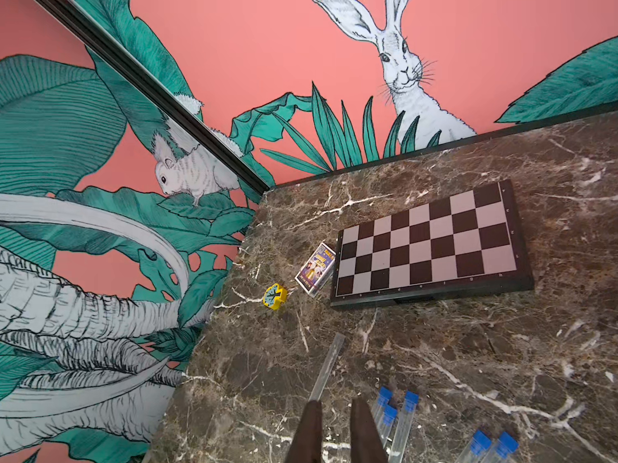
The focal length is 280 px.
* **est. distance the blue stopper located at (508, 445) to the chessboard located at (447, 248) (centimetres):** 21.3
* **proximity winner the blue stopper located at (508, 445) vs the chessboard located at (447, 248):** blue stopper
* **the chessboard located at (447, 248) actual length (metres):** 0.273
